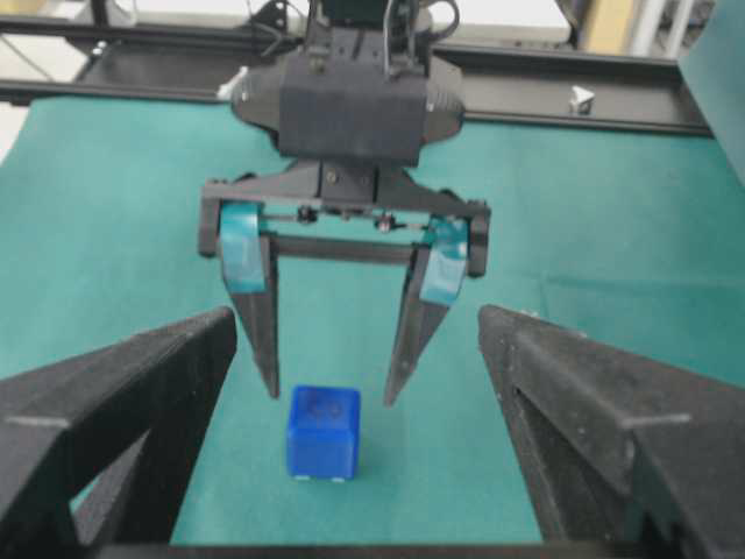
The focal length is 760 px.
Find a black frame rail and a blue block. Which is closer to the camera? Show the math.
Black frame rail: at (559, 111), depth ≈ 77.6 cm
Blue block: at (323, 434), depth ≈ 40.7 cm
Compare the depths: 40.7 < 77.6
Answer: blue block
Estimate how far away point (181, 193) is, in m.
0.627
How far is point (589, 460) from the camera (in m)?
0.099
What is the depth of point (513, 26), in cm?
98.9
